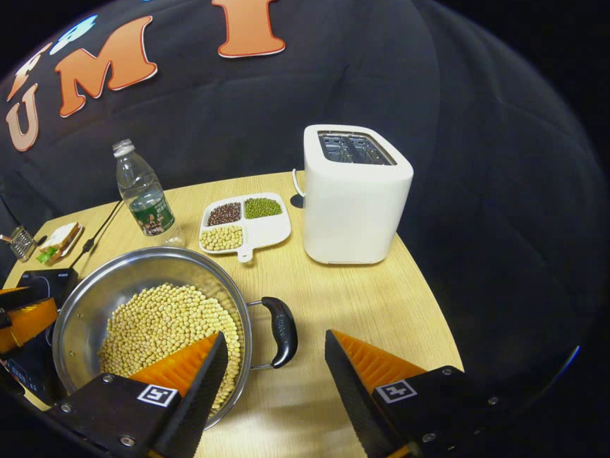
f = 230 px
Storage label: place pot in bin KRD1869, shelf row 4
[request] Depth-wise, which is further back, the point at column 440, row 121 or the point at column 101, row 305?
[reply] the point at column 440, row 121
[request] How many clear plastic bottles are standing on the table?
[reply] There is one clear plastic bottle.
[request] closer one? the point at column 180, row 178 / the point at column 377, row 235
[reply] the point at column 377, row 235
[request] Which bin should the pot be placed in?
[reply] Bin KRD1869
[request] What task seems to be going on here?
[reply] Handling or sorting dried beans
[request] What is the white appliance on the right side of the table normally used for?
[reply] Toasting bread
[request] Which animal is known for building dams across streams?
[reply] Beavers are known for building dams across streams.
